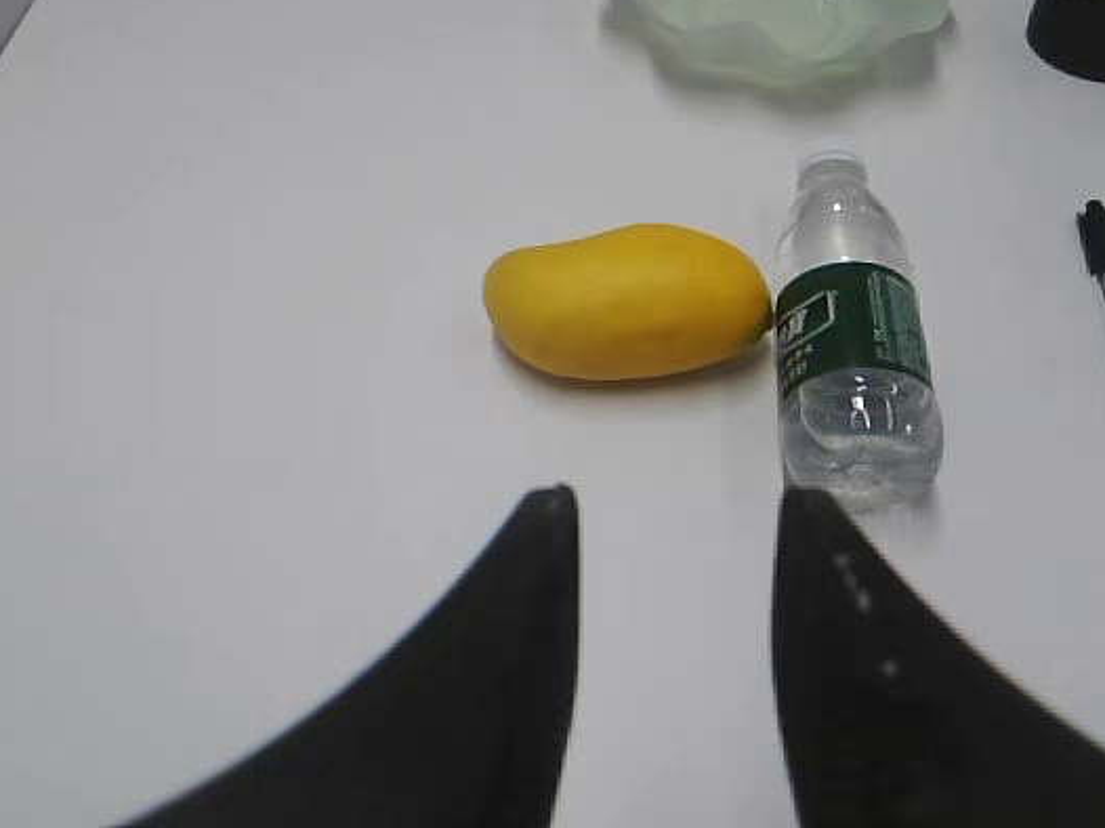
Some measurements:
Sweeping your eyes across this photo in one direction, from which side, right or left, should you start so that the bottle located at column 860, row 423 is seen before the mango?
right
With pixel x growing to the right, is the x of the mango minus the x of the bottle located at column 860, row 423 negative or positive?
negative
